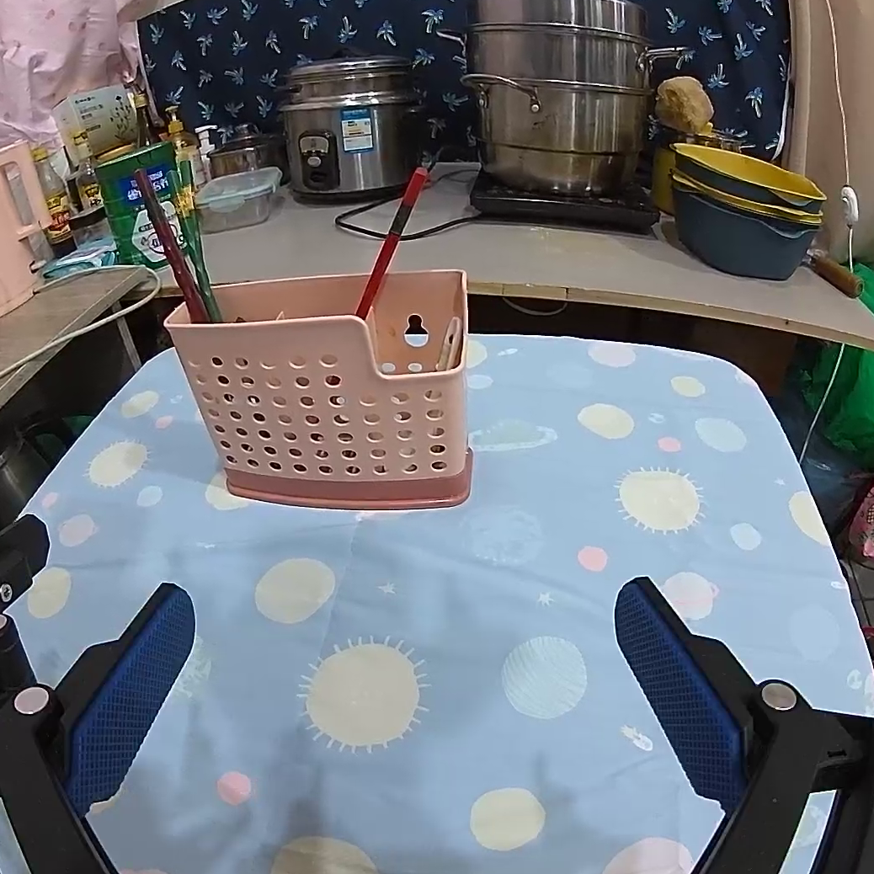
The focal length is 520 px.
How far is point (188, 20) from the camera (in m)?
0.84
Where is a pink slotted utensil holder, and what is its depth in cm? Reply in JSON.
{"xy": [325, 407], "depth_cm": 31.5}
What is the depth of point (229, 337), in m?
0.29
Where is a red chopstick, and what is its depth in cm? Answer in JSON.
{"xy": [418, 176], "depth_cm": 26.5}
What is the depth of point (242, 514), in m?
0.37
